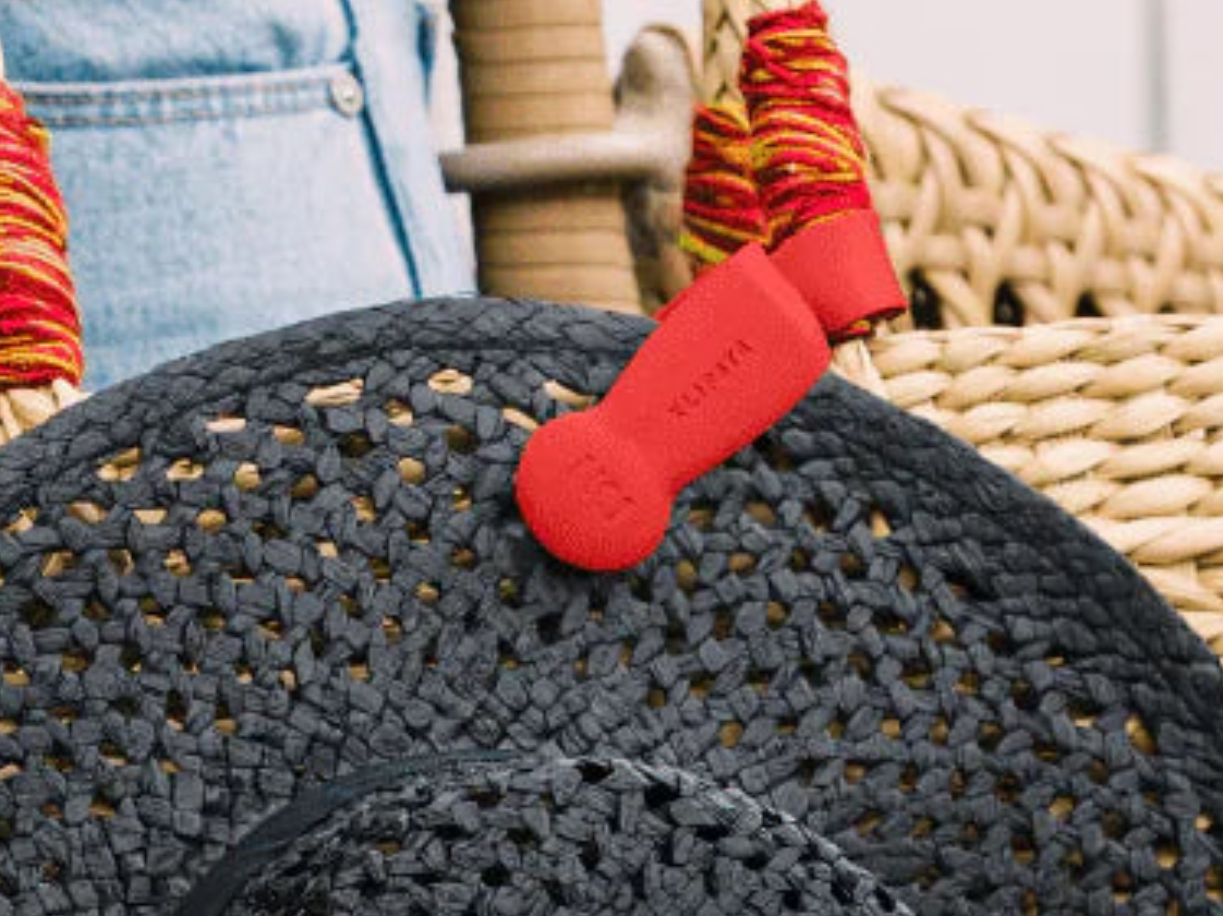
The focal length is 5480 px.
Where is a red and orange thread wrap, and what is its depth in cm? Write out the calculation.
Position in the image: (783, 152)
Opposite edges: (773, 11), (828, 332)
Size in the image = √((828 − 773)² + (332 − 11)²) = 326 px
Real size ≈ 7.0 cm
Distance from the camera = focal length × real size ÷ size in the image = 5480 × 7.0 ÷ 326 = 117.7 cm
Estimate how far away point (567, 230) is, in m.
1.361
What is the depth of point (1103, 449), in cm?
116.2
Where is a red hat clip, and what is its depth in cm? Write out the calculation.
Position in the image: (701, 384)
Opposite edges: (541, 538), (874, 224)
Size in the image = √((874 − 541)² + (538 − 224)²) = 458 px
Real size ≈ 9.1 cm
Distance from the camera = focal length × real size ÷ size in the image = 5480 × 9.1 ÷ 458 = 108.9 cm
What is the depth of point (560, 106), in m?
1.364
